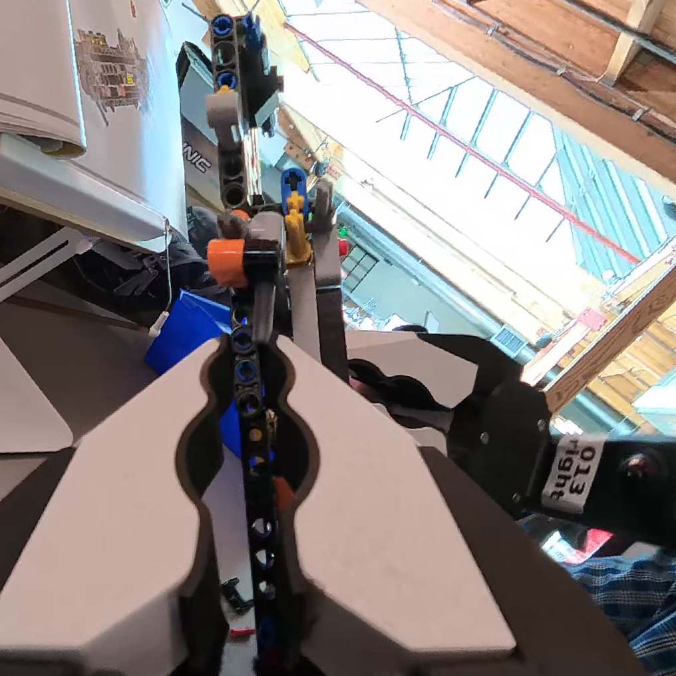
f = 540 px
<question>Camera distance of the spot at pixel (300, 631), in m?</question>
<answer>The spot at pixel (300, 631) sits about 0.068 metres away.</answer>
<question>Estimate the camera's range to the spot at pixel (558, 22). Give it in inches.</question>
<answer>Depth: 172.7 inches.</answer>
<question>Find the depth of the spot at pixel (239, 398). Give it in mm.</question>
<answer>Approximately 130 millimetres.</answer>
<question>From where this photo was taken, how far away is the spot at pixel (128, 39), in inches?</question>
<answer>14.8 inches.</answer>
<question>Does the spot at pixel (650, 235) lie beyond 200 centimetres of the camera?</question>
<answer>yes</answer>
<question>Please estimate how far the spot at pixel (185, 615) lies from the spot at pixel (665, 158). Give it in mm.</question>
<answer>Looks like 4750 millimetres.</answer>
